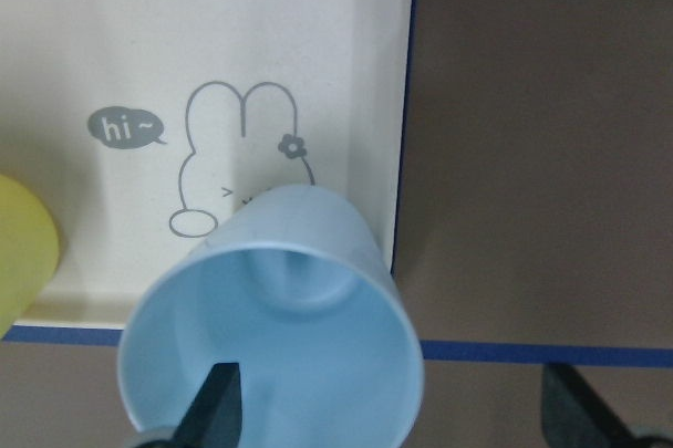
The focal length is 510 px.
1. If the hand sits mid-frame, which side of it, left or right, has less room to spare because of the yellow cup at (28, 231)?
left
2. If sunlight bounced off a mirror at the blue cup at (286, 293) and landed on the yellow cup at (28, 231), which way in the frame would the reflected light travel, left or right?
left
